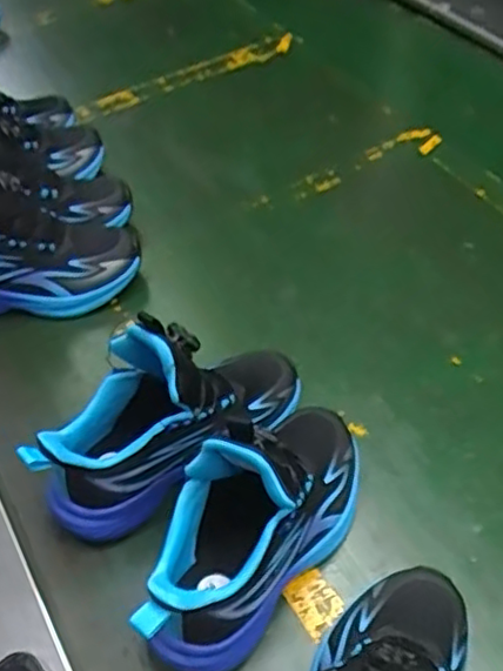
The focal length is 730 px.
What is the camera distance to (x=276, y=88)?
1038 mm

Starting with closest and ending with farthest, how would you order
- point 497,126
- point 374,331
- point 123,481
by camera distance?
point 123,481, point 374,331, point 497,126

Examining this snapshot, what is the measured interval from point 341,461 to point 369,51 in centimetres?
84.3

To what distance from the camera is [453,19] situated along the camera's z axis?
1130mm

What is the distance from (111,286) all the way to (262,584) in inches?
14.39

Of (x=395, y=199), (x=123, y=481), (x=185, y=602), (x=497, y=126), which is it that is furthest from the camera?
(x=497, y=126)

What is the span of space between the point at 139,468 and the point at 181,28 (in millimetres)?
866

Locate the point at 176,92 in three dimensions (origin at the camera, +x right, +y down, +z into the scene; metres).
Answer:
(-0.107, -0.335, 1.052)

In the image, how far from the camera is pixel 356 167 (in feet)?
2.918

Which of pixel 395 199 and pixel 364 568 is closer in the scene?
pixel 364 568

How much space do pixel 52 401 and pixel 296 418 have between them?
25.4 cm

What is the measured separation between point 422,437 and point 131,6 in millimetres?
929

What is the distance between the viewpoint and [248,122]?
1006 millimetres

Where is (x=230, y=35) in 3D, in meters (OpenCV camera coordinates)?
(-0.036, -0.460, 1.194)

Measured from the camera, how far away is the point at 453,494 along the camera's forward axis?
578mm

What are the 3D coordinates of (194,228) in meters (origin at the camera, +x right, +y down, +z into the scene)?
(-0.064, -0.114, 0.808)

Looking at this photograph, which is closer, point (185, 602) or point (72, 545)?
point (185, 602)

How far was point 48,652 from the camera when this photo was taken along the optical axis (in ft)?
1.561

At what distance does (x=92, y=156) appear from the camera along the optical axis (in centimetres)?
86.9

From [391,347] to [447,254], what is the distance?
144 millimetres

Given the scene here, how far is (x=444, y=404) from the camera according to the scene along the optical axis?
643mm

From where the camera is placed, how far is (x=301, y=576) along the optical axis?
531 mm
